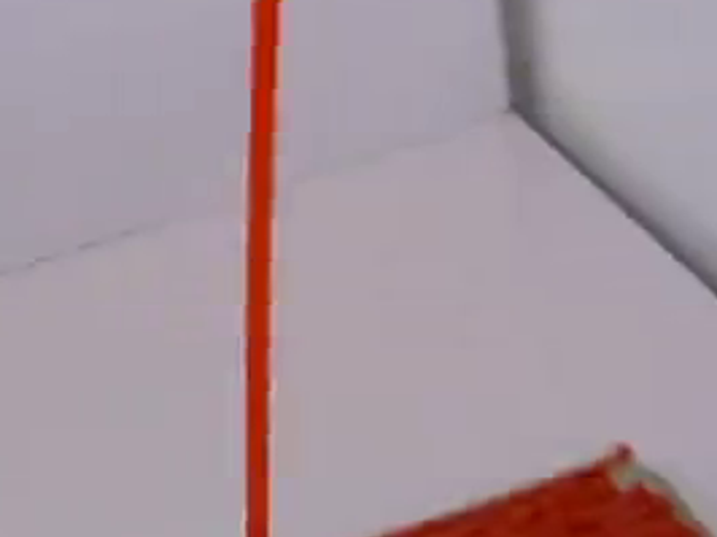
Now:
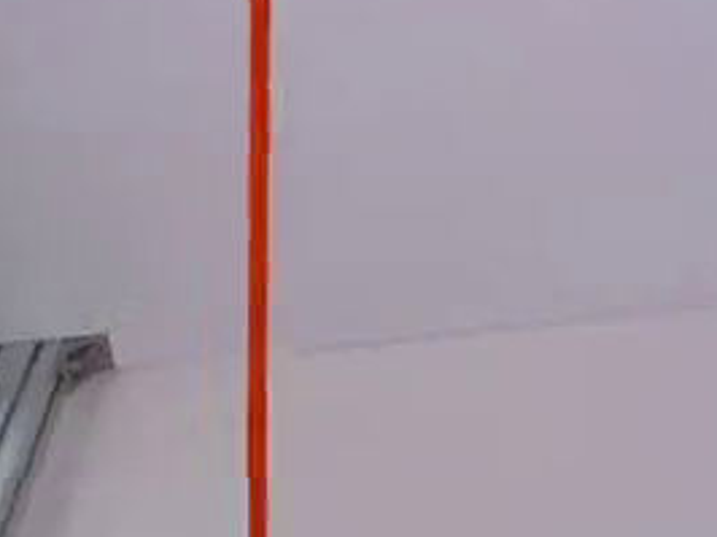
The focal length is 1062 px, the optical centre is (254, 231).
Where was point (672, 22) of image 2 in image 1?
out of view
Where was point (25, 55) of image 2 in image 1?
out of view
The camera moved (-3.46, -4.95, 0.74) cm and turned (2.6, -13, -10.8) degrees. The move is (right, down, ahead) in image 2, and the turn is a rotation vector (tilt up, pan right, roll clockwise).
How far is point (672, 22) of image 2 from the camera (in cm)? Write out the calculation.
In image 1: out of view, so can't triangulate
Depth by eye: about 77.7 cm
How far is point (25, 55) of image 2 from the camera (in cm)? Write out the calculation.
In image 1: out of view, so can't triangulate
Depth by eye: about 81.1 cm
